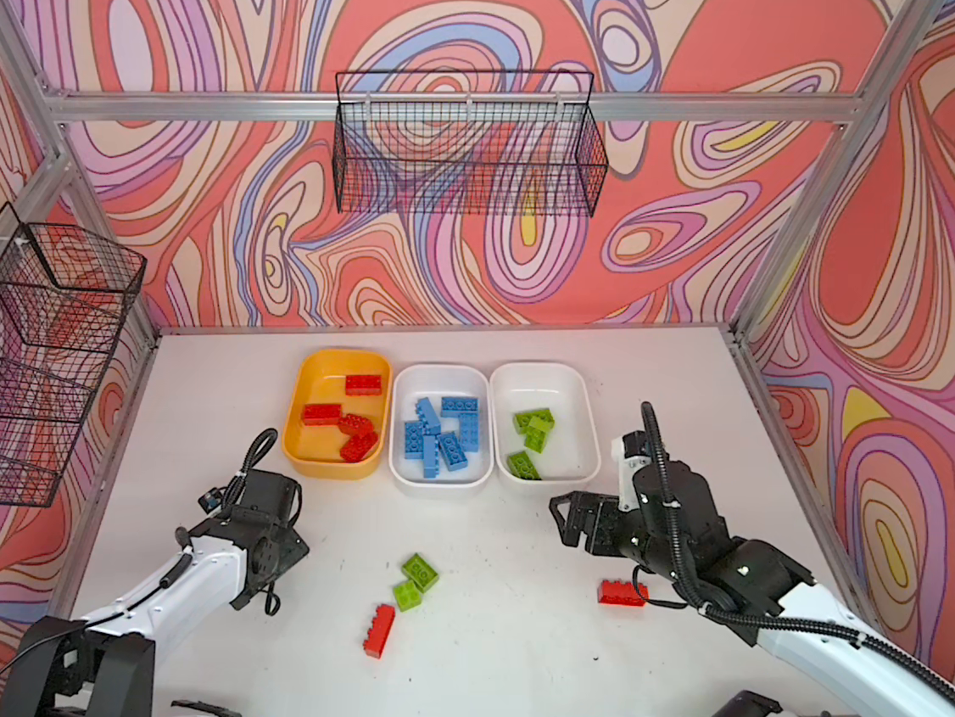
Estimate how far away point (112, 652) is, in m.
0.435
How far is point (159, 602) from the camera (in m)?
0.507
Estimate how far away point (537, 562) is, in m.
0.931
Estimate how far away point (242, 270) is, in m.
1.183
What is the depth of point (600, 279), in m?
1.203
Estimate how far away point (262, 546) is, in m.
0.657
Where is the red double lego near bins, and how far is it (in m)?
(314, 415), 1.082 m
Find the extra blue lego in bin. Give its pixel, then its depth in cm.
(471, 424), 107.8 cm
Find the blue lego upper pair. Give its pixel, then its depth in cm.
(428, 416), 107.8 cm
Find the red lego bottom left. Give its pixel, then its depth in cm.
(380, 626), 84.2 cm
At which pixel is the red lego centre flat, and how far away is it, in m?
(360, 438), 1.035 m
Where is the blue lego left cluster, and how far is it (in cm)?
(413, 434), 105.0 cm
